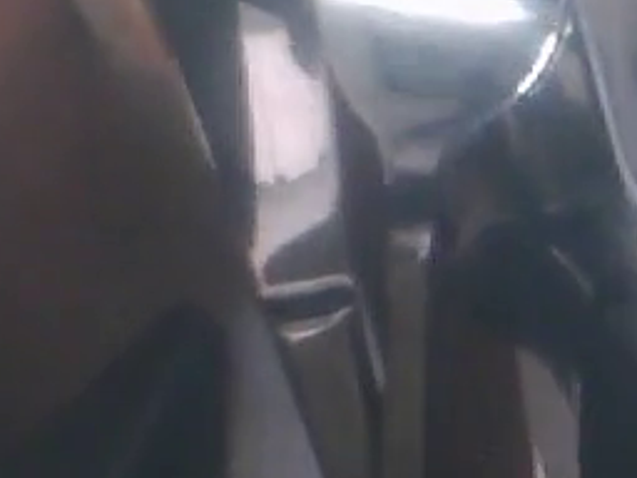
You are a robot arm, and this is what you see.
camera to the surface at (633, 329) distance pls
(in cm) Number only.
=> 10.8
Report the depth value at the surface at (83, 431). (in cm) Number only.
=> 9.2
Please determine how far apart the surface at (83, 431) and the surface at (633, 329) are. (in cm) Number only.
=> 4.8
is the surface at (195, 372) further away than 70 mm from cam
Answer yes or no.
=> yes
